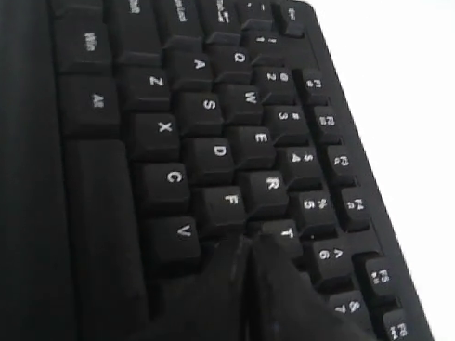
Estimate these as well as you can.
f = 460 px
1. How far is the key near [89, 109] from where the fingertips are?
7.9 centimetres from the fingertips.
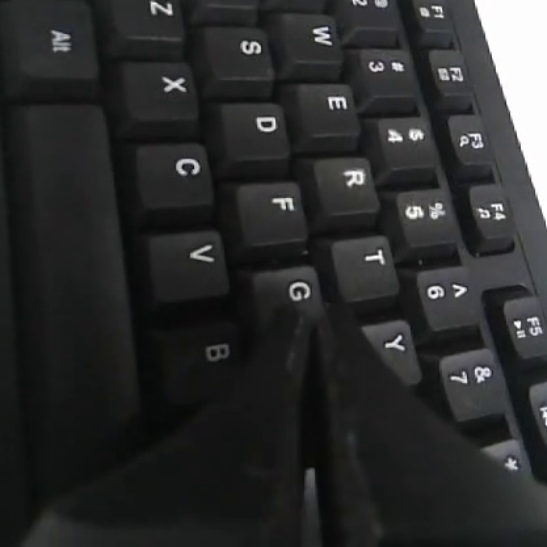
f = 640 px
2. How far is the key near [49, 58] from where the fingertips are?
8.2 centimetres from the fingertips.
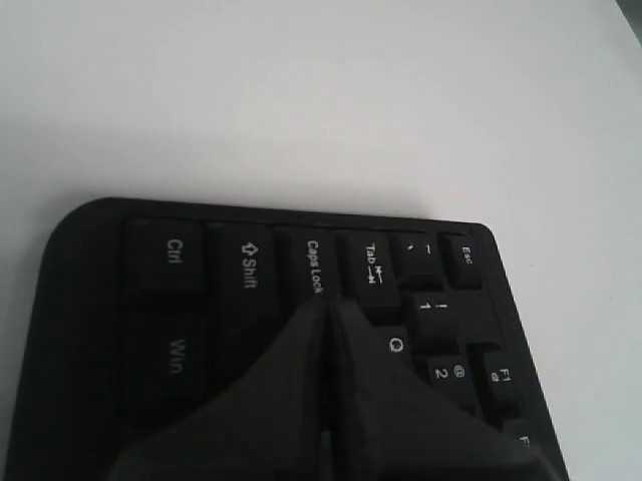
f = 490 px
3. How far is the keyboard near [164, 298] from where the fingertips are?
4.1 centimetres from the fingertips.
